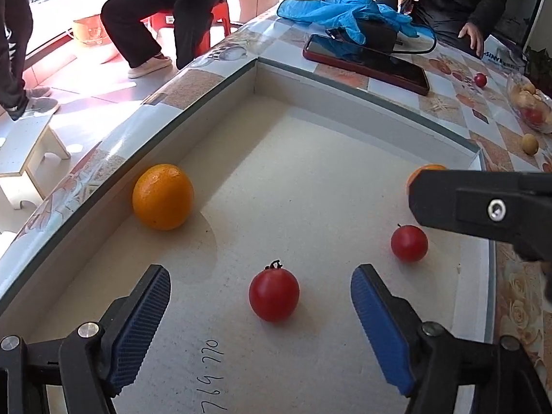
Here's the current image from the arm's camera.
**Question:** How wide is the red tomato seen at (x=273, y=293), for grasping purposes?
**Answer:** Edge to edge, the red tomato seen at (x=273, y=293) spans 2.4 centimetres.

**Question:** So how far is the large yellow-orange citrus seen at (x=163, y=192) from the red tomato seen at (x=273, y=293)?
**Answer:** A string stretched from the large yellow-orange citrus seen at (x=163, y=192) to the red tomato seen at (x=273, y=293) would measure 7.2 centimetres.

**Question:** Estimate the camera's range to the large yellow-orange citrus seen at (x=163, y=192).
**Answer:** Measured from the camera, the large yellow-orange citrus seen at (x=163, y=192) is 14.3 centimetres away.

